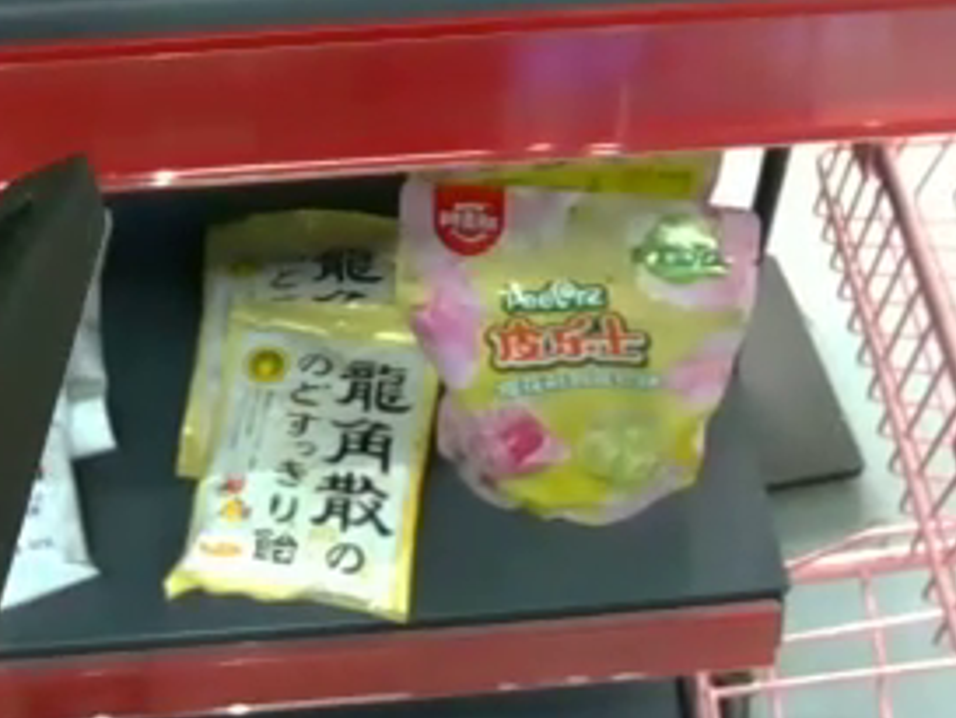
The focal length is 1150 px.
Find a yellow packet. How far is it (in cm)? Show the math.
Location: (306, 492)
Opposite edges: (287, 598), (324, 306)
Size in the image = sqrt((324 - 287)**2 + (598 - 306)**2) = 294 px
Real size ~ 18.0 cm
Depth = focal length * real size / size in the image = 1150 * 18.0 / 294 = 70.4 cm
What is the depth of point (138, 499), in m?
0.677
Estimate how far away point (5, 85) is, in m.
0.281
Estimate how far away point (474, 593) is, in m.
0.648
